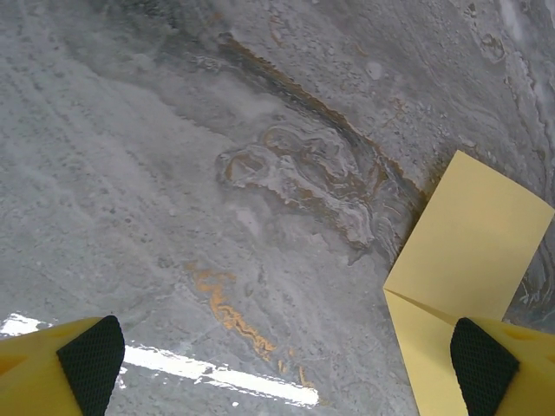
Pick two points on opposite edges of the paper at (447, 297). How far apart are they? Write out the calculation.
True size ≈ 15.3 cm
Endpoints: (411, 383), (501, 175)
Size in the image = √((501 - 411)² + (383 - 175)²) = 227 px
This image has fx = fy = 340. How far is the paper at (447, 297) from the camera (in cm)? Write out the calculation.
Distance = focal length · true size / size in the image = 340 · 15.3 / 227 = 22.9 cm
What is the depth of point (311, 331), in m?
0.203
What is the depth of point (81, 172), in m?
0.159
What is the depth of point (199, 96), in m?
0.172
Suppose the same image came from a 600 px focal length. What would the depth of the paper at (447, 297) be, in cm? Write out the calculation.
Distance = focal length · true size / size in the image = 600 · 15.3 / 227 = 40.4 cm
